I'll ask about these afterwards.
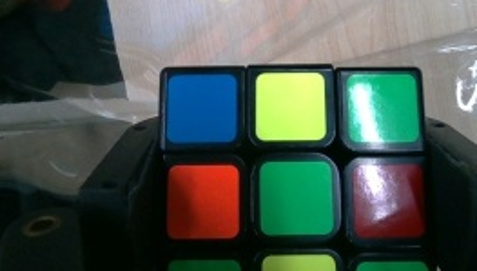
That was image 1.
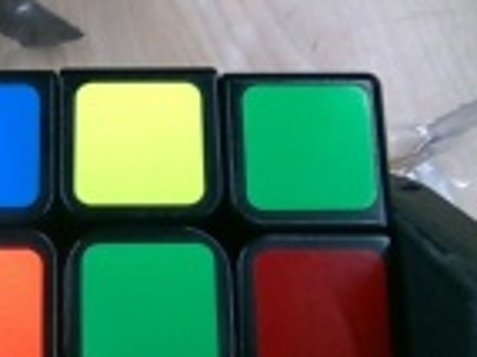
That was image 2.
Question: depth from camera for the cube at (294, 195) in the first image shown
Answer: approx. 8.1 centimeters

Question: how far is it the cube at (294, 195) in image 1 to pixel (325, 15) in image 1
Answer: approx. 13.4 centimeters

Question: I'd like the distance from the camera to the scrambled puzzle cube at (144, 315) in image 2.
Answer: approx. 7.8 centimeters

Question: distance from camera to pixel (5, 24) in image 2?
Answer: approx. 27.9 centimeters

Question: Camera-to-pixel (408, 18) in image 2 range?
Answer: approx. 34.5 centimeters

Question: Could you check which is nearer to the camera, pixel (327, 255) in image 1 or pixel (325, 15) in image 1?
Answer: pixel (327, 255) in image 1

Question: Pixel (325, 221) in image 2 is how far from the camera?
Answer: approx. 8.6 centimeters

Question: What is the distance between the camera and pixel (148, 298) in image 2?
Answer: approx. 7.9 centimeters

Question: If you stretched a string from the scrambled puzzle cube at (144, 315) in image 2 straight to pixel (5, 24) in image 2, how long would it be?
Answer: approx. 23.0 centimeters

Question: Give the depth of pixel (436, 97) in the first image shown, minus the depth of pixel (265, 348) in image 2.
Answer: 10.3 centimeters

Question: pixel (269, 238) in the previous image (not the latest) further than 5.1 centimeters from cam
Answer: yes

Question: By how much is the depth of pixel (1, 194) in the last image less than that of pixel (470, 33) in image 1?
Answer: 9.8 centimeters

